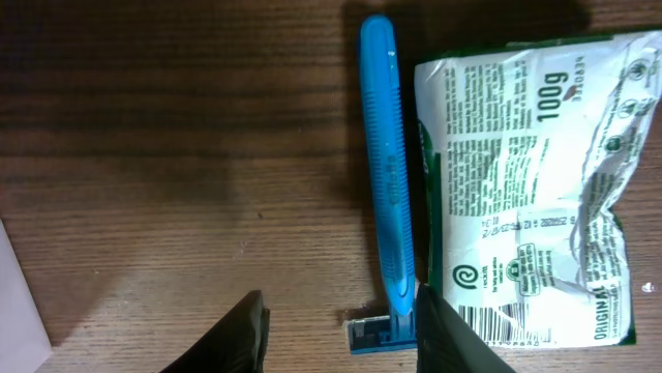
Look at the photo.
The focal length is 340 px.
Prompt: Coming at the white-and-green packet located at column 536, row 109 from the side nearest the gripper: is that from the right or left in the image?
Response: left

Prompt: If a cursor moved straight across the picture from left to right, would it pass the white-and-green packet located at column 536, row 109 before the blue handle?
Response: no

